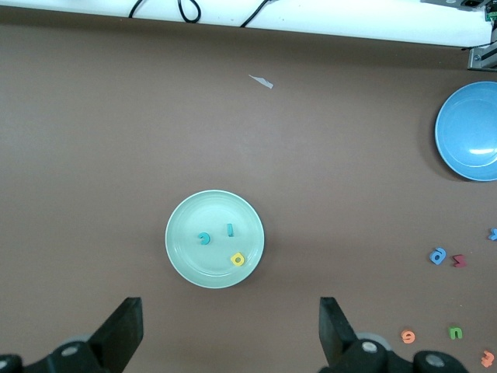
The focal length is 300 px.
Could you tell me the width of the green plate? Tell me briefly.
The green plate: about 7.7 in.
What's the camera's distance to the green plate? Tell me briefly.
The green plate sits about 24.3 in away.
